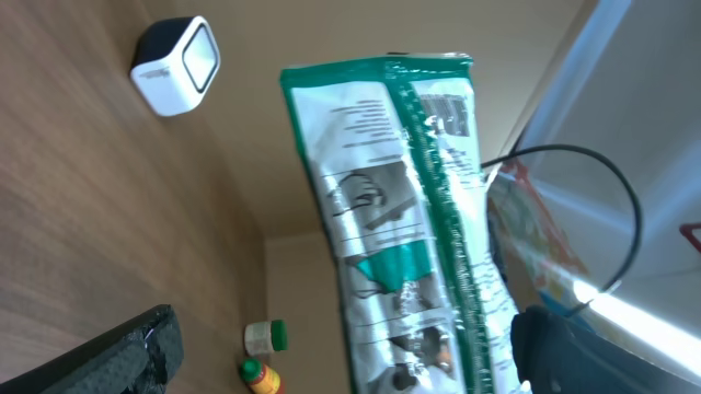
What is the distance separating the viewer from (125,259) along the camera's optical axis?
379 millimetres

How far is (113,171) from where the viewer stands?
382 mm

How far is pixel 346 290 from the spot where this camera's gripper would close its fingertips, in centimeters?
10.6

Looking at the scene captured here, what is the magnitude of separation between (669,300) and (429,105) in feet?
9.152

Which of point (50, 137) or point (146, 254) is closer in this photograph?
point (50, 137)

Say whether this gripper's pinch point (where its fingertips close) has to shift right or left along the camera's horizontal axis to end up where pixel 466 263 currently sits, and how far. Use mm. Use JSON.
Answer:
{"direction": "right", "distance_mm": 69}

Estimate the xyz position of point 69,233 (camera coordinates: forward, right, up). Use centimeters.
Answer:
(30.5, -24.5, -3.1)

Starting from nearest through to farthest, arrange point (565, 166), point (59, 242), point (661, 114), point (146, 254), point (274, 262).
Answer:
1. point (59, 242)
2. point (146, 254)
3. point (274, 262)
4. point (661, 114)
5. point (565, 166)

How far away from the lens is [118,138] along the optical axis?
405 millimetres

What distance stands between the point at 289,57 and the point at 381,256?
0.535 meters

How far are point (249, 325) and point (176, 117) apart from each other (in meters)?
0.457

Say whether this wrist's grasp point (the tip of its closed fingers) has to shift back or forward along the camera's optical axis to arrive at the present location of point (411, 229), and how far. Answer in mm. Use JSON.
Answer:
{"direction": "forward", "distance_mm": 113}

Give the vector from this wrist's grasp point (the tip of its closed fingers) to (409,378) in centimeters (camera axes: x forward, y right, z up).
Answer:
(9.5, 3.1, -6.3)

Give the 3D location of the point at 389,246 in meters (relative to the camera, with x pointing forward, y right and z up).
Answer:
(0.204, 0.021, -0.028)

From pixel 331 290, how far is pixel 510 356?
2.901ft

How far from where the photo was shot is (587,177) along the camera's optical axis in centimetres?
244.8

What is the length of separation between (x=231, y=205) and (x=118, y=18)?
0.453m

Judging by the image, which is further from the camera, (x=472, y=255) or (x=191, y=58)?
(x=191, y=58)

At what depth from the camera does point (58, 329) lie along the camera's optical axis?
27.6 centimetres

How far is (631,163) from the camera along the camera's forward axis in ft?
7.333

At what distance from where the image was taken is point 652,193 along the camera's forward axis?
7.466 ft

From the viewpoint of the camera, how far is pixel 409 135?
0.725 ft

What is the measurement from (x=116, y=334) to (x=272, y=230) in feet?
3.425

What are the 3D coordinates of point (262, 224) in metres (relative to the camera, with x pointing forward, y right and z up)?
(1.066, -0.270, -0.082)

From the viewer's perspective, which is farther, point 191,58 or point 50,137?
point 191,58

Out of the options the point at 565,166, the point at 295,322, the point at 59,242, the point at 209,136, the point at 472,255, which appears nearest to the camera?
the point at 472,255

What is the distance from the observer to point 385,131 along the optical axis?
21.8 centimetres
